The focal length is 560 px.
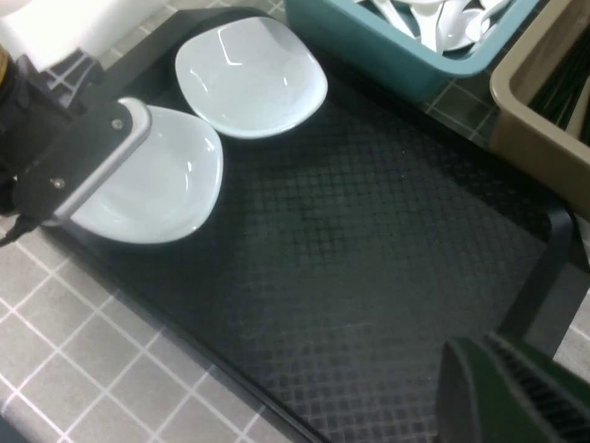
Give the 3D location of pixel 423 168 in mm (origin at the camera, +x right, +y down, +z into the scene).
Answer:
(116, -48, 511)

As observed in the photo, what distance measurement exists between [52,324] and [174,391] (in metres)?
0.105

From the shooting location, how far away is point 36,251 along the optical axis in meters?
0.437

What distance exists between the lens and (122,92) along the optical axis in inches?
18.85

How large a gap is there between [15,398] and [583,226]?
483mm

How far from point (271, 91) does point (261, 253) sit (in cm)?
16.1

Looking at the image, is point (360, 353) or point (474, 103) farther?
point (474, 103)

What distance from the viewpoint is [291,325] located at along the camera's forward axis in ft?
1.417

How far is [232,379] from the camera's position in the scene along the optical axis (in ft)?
1.347

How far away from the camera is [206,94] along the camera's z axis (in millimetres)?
513

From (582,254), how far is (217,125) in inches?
12.59

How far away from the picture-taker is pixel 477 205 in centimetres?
50.0

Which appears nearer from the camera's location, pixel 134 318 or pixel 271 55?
pixel 134 318

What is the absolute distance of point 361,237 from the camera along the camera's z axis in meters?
0.472

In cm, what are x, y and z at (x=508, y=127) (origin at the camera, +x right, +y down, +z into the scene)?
(17.5, -7.7, 46.6)

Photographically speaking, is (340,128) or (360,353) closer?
(360,353)

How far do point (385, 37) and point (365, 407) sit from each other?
0.291m

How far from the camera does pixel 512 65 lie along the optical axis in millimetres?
462

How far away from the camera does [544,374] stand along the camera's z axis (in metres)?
0.097

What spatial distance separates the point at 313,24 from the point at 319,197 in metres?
0.167

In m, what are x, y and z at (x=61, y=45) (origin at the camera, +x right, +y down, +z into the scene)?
(-0.195, -0.148, 0.467)
